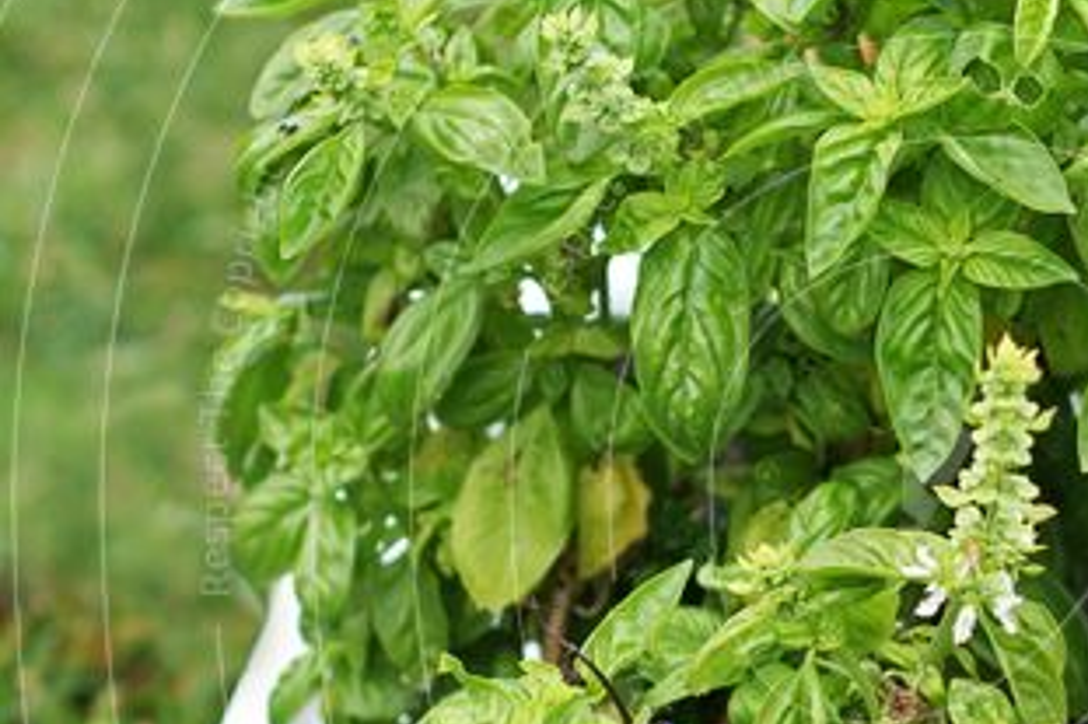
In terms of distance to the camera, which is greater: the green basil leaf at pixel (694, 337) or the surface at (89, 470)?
The surface at (89, 470) is more distant.
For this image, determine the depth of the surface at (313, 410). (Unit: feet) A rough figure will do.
Somewhere near 5 feet.
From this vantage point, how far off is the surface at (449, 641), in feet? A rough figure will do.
Roughly 5 feet from the viewpoint.
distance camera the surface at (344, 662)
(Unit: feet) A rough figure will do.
Looks like 5 feet.
